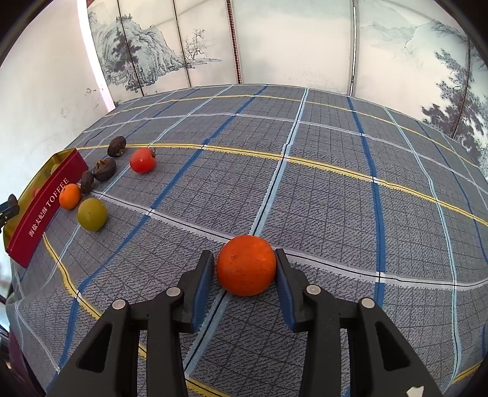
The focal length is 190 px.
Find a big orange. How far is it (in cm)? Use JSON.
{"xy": [246, 265], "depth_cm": 9.4}
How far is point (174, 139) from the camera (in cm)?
26.0
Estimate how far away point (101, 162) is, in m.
0.212
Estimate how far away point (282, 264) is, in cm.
9.2
